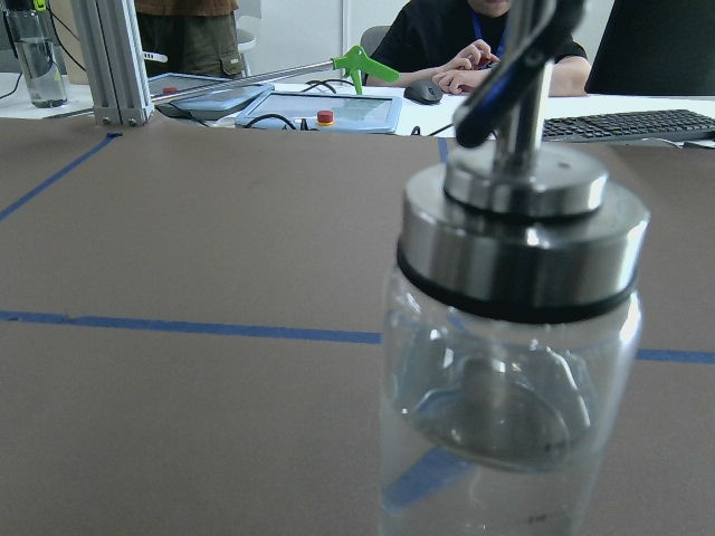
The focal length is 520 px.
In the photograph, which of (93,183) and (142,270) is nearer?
(142,270)

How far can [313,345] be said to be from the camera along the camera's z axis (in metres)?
0.319

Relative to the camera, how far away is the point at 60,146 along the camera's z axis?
23.41 inches

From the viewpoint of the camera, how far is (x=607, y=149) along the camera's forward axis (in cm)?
64.1

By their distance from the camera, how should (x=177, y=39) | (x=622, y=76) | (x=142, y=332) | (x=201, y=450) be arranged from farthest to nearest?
(x=177, y=39)
(x=622, y=76)
(x=142, y=332)
(x=201, y=450)

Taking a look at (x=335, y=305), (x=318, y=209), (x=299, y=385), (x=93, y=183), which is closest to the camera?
(x=299, y=385)

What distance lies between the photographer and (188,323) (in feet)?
1.092

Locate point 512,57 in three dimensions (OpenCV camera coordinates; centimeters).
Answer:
(5.0, -6.8, 16.8)

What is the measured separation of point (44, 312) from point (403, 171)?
1.192 feet

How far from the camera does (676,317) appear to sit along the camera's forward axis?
0.352 m

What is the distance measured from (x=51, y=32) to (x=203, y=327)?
104.2 centimetres

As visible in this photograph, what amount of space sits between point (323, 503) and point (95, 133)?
0.571 meters

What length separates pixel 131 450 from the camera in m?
0.250

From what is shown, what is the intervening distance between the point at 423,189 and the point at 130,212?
0.342 m

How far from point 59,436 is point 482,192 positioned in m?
0.233

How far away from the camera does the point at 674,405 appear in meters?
0.284

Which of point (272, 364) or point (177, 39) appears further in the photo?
point (177, 39)

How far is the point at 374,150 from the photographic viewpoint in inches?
24.22

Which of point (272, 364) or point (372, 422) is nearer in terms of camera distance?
point (372, 422)

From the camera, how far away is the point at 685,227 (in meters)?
0.468

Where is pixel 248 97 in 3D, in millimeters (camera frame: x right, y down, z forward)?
(-227, -347, 1062)

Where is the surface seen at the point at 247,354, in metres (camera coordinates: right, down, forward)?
(-0.067, 0.053, 0.310)

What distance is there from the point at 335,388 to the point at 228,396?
5.9 cm
